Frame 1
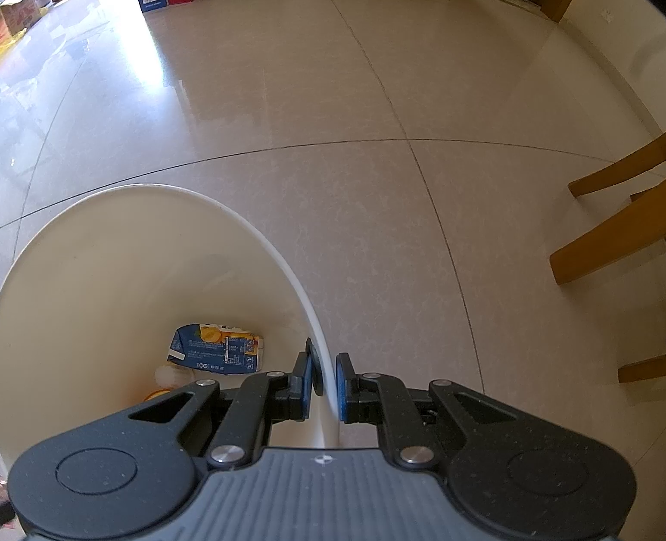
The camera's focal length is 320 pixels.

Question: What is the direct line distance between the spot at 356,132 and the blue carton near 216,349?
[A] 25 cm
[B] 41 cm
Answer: [B]

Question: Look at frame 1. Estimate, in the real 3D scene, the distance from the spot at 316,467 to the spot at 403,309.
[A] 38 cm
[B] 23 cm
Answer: [A]

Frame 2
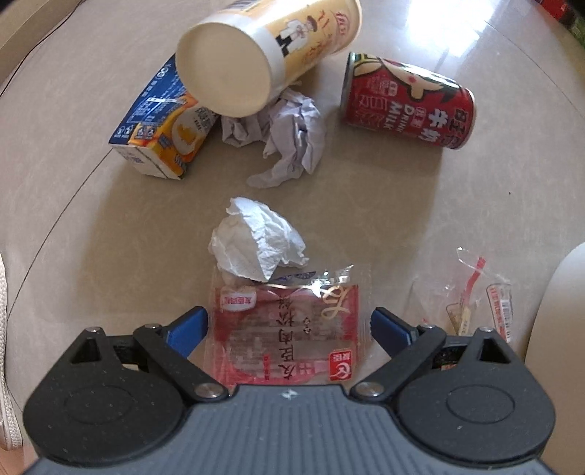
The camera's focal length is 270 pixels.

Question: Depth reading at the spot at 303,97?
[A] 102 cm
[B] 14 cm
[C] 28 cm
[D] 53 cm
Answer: [B]

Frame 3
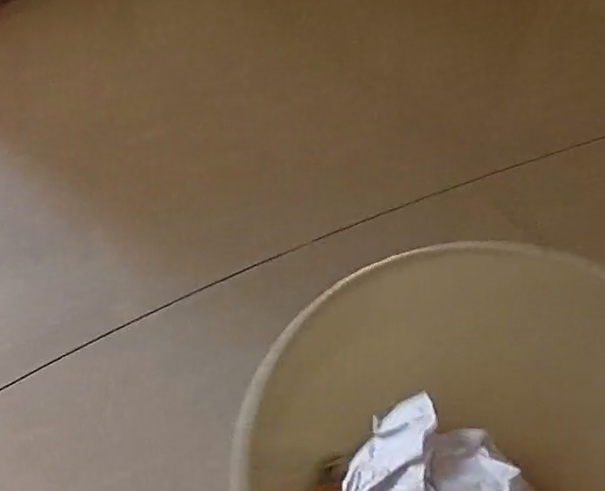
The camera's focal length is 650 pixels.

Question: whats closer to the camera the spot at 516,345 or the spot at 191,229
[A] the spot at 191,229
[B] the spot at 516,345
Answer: [B]

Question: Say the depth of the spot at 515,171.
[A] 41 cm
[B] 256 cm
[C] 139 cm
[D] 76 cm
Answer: [D]

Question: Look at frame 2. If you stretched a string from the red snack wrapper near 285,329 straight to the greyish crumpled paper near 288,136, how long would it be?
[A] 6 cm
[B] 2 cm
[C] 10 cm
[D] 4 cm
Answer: [C]

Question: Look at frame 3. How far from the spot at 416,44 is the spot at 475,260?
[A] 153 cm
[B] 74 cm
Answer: [B]

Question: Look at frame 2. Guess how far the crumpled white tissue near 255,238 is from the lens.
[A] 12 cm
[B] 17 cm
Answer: [A]

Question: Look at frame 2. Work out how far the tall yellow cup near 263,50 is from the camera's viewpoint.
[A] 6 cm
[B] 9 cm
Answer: [B]

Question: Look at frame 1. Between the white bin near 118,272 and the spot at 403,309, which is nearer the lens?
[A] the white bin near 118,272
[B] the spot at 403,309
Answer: [A]

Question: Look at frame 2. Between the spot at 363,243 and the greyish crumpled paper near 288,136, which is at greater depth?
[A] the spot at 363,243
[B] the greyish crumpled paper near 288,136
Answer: [A]

